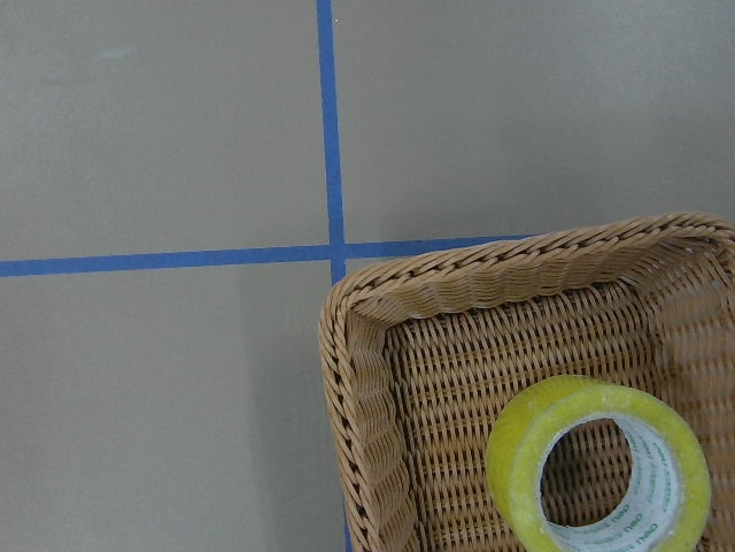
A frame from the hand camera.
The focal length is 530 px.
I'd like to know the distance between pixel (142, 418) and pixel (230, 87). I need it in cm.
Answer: 22.6 centimeters
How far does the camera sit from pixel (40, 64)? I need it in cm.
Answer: 36.0 centimeters
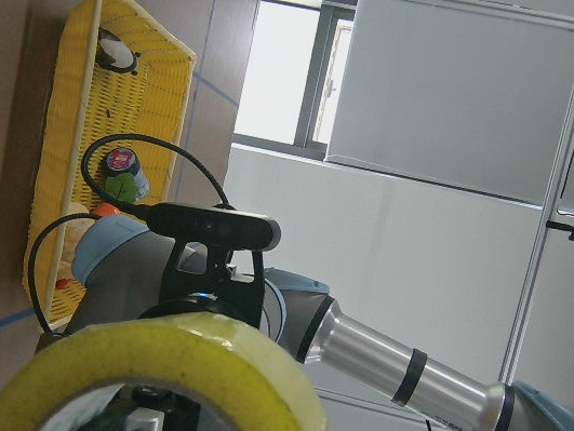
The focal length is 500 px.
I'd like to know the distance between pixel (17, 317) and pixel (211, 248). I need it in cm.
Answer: 41.1 centimeters
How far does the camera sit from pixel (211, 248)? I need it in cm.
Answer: 32.9 centimeters
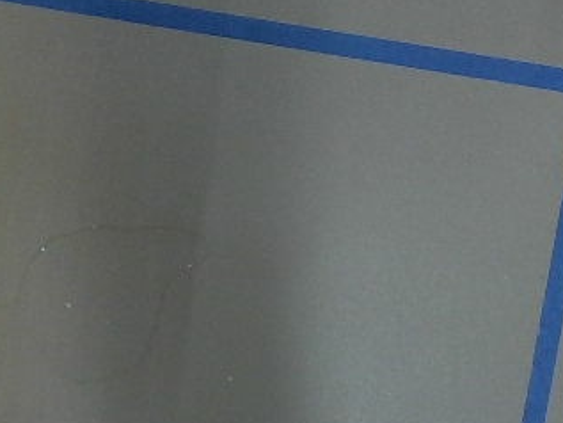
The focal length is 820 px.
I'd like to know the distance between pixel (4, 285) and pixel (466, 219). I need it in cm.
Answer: 20.2 centimeters
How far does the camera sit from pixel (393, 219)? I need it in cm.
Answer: 35.5 centimeters
